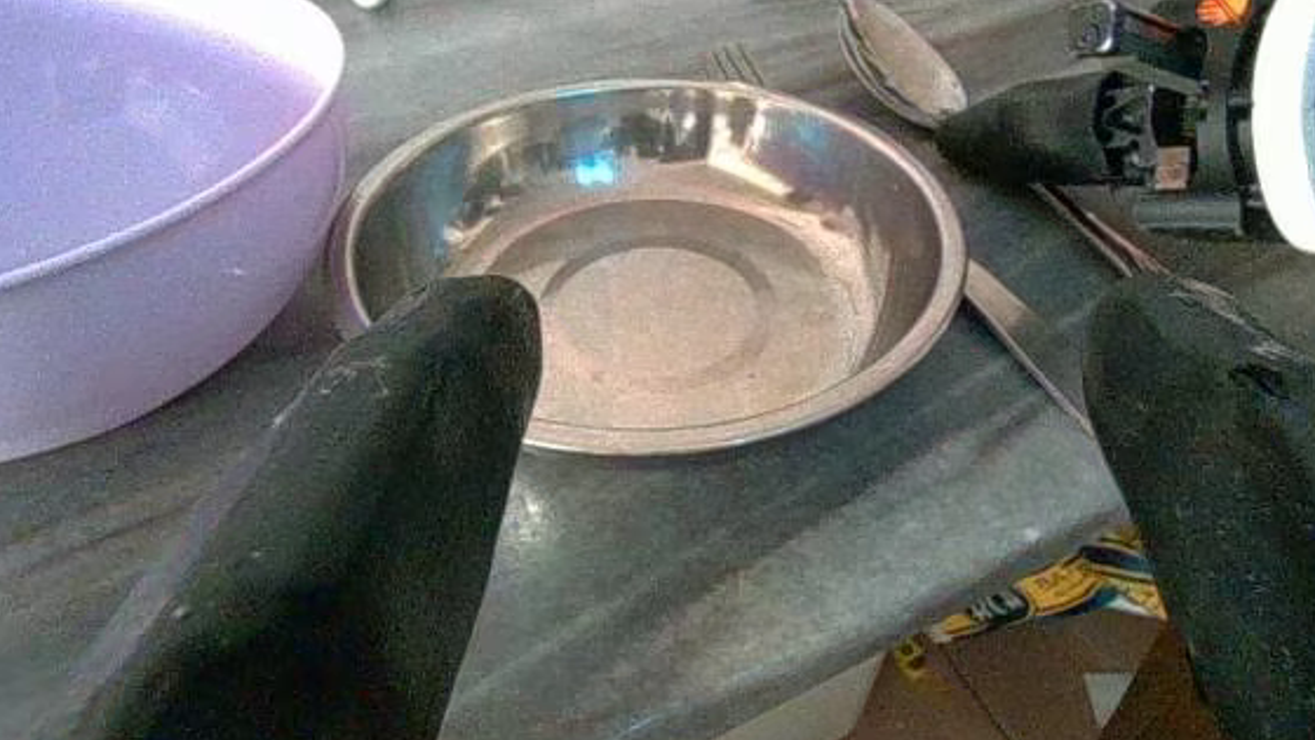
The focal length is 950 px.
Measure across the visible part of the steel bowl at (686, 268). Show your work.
Physical size ≈ 13.7 cm
Opposite edges: (334, 268), (963, 268)
Size in pixels = 963 − 334 = 629 px
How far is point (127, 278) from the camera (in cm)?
15.0
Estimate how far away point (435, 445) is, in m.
0.072
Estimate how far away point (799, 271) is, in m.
0.249
